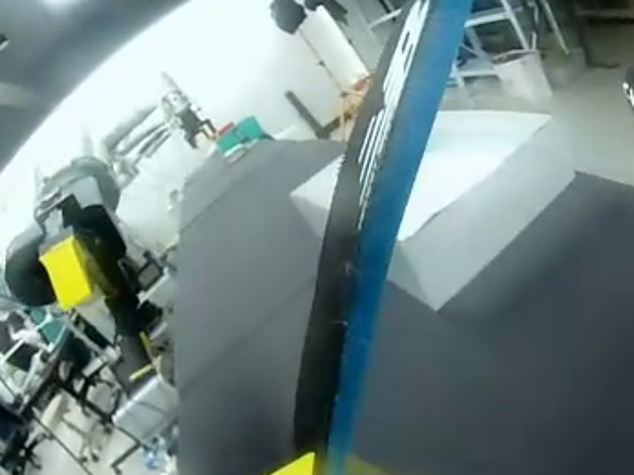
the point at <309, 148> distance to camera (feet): 5
